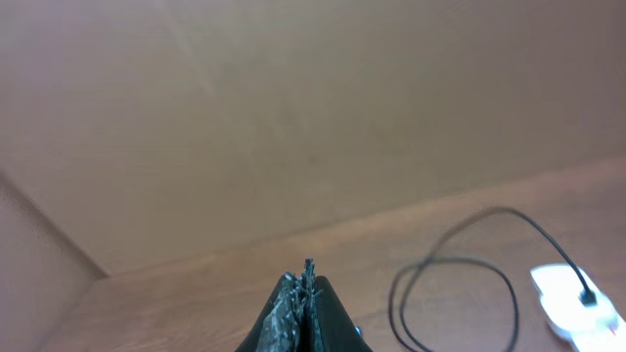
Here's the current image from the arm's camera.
**Question:** From where this photo was taken, how far away is point 214,320 in centimeters?
**Answer:** 69.7 centimetres

**Question:** From where this photo was taken, how far away is point 365,252 in centimeters?
**Answer:** 68.0 centimetres

**Question:** From where this photo was taken, how far away is point 479,172 in centimeters?
**Answer:** 68.3 centimetres

